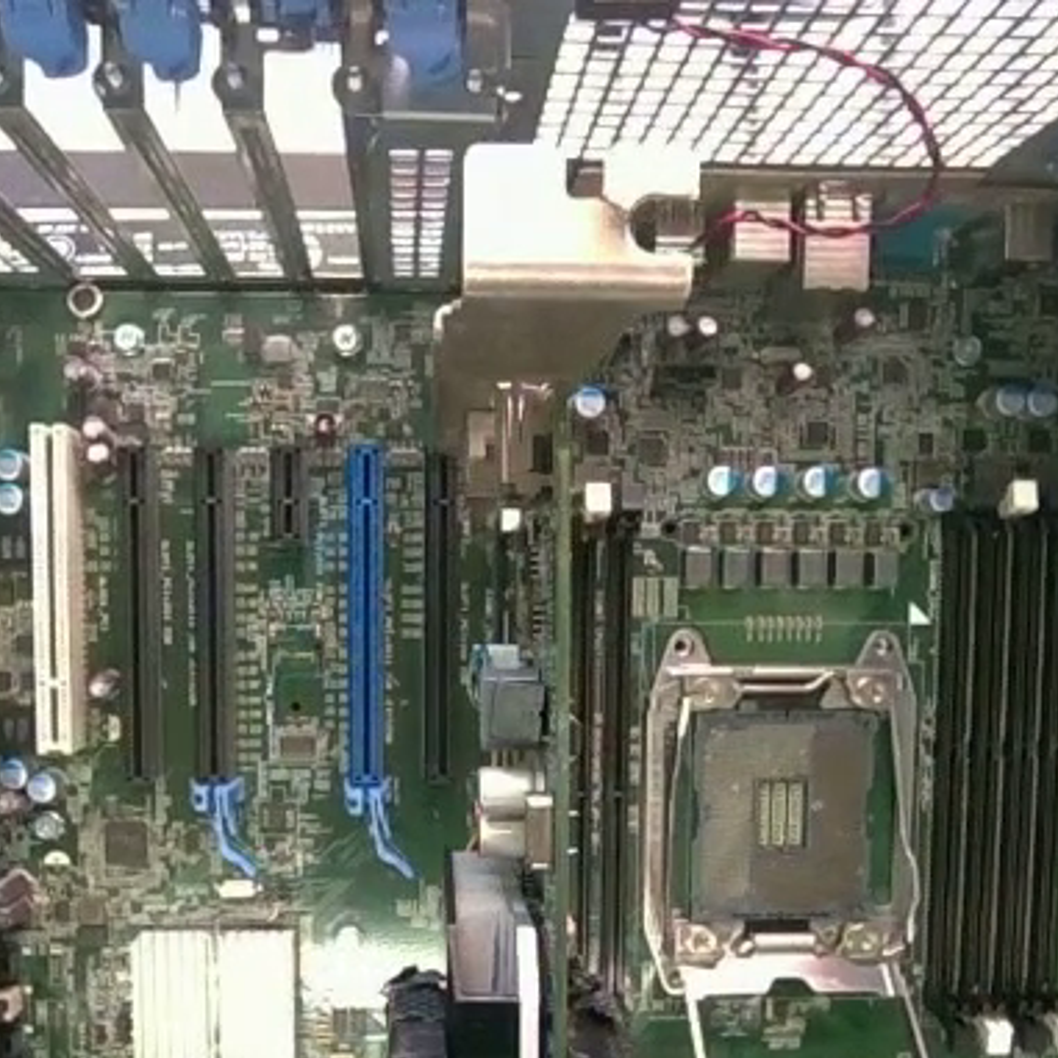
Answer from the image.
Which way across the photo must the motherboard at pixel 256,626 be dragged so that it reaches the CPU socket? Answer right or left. right
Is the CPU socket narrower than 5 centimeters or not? no
